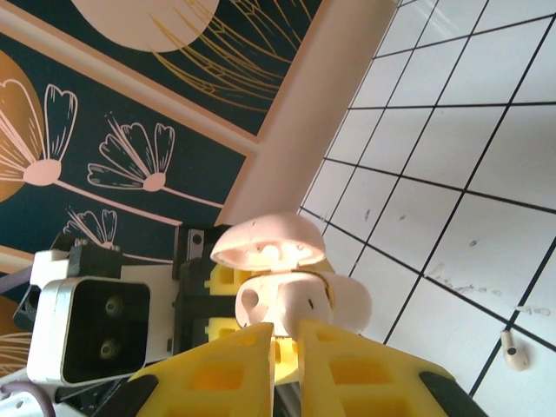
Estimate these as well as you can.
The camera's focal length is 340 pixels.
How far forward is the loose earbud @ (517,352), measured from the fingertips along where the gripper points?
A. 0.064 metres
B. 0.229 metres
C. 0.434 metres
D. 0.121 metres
D.
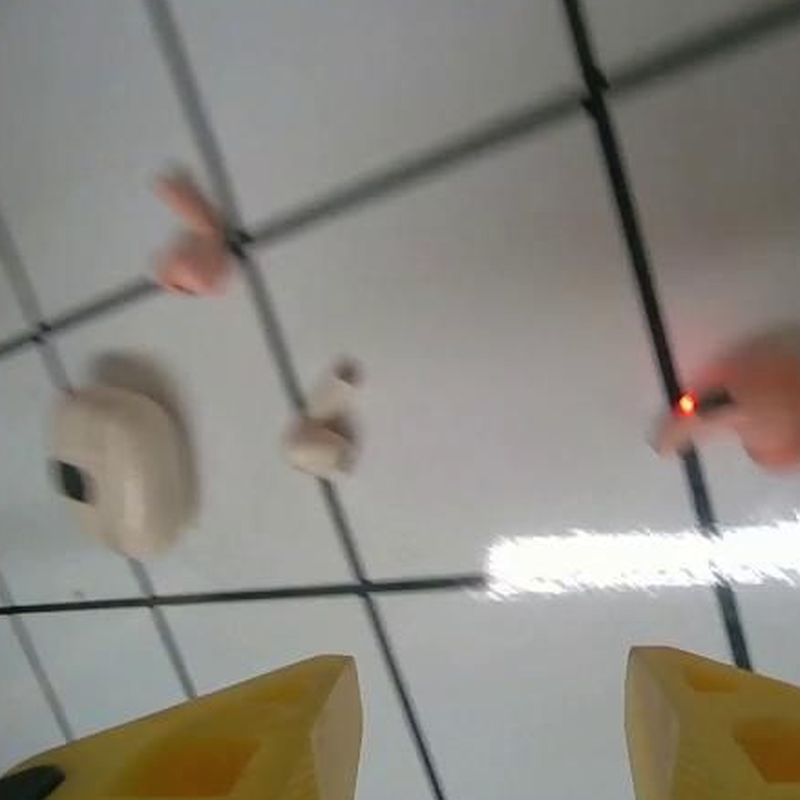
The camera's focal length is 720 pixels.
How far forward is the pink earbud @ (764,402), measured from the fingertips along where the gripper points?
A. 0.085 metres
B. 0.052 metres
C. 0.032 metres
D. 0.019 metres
B.
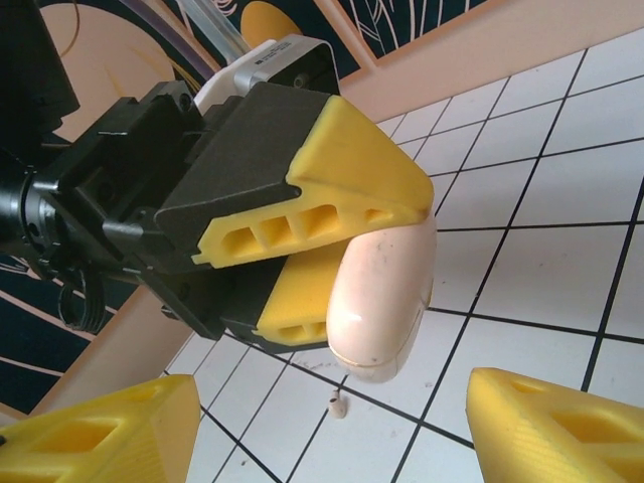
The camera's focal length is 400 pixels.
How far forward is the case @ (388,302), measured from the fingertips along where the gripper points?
0.012 metres
